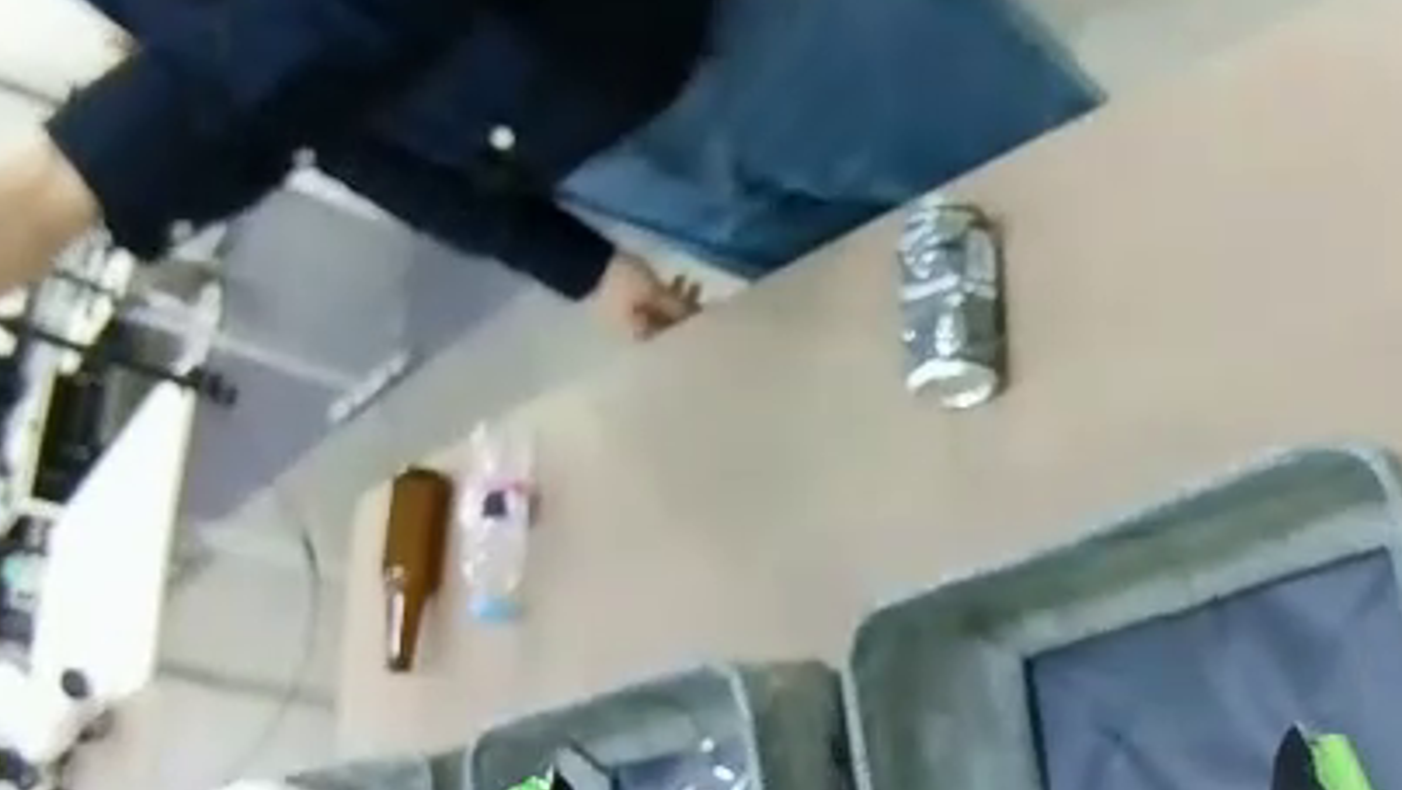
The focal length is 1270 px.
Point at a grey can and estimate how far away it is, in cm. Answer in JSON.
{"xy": [958, 301], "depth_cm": 71.3}
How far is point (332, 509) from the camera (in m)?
3.41
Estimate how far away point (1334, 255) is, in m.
0.60
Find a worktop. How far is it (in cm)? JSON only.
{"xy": [1337, 227], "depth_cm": 59.7}
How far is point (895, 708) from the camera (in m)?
0.62
